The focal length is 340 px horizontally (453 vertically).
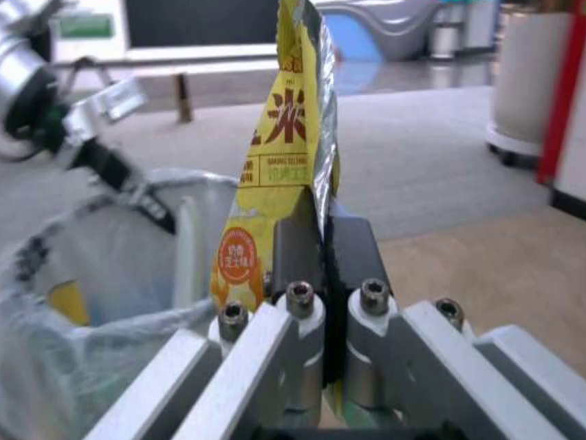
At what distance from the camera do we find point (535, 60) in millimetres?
1397

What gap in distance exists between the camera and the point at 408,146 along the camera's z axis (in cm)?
185.1

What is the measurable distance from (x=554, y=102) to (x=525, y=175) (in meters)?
0.246

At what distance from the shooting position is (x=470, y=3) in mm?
5952

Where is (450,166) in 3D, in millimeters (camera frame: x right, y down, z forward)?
(733, -186, 1569)

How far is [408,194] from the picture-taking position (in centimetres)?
131.8

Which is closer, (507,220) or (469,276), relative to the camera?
(469,276)

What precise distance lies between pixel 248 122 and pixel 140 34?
4.234m

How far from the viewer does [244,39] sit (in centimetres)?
601.6

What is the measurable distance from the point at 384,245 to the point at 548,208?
0.661m

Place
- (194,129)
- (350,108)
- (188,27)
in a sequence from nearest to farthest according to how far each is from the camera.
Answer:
1. (194,129)
2. (350,108)
3. (188,27)

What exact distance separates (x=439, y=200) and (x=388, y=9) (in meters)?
5.522

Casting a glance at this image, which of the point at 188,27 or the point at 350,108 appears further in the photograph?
the point at 188,27

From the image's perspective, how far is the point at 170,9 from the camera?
5.447m

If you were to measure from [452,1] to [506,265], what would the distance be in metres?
6.321

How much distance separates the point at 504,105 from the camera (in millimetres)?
1550

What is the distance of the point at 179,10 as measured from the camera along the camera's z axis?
5.523m

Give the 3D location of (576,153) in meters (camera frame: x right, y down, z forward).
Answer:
(0.941, -0.167, 1.120)

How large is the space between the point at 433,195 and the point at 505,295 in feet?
1.751

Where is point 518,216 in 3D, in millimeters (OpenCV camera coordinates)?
(767, -9, 1148)

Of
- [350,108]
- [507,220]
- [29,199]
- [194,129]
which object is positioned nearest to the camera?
[507,220]

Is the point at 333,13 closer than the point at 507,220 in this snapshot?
No

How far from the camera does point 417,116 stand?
249.4 cm
